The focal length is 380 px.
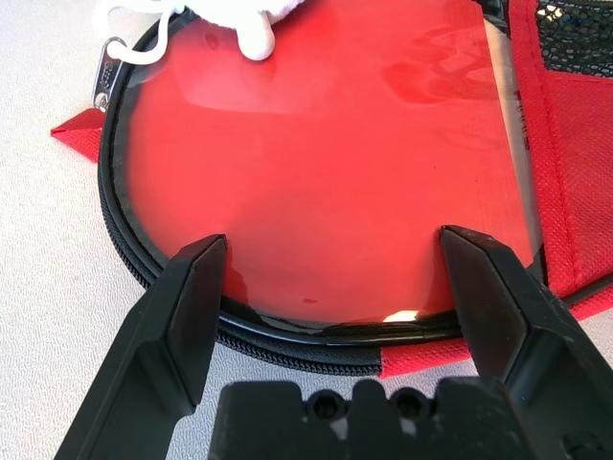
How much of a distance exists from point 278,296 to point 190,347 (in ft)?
0.131

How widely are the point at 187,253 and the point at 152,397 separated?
1.52 inches

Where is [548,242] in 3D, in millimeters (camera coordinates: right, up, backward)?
(78, -3, -122)

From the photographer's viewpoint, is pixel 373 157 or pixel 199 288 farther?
pixel 373 157

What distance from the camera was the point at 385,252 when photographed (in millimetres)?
126

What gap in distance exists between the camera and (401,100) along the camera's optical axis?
148 mm

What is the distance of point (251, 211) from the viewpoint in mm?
133

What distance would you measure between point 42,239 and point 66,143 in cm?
4.3

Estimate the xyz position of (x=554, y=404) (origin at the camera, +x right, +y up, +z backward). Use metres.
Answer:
(0.046, -0.032, -0.070)

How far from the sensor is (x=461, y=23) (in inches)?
6.28

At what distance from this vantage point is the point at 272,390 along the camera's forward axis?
0.064 meters

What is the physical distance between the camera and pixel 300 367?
11.2 centimetres

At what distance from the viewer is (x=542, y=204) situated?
128 millimetres

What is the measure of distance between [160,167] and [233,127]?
1.23 inches

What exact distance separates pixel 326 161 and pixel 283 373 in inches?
2.93

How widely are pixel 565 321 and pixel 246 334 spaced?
81 mm

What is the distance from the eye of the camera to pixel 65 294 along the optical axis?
0.133 metres

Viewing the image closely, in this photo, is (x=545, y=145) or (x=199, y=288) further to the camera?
(x=545, y=145)

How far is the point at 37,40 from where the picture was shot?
182 millimetres

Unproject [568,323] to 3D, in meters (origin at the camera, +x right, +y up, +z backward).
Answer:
(0.049, -0.017, -0.070)

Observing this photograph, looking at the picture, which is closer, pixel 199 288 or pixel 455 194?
pixel 199 288
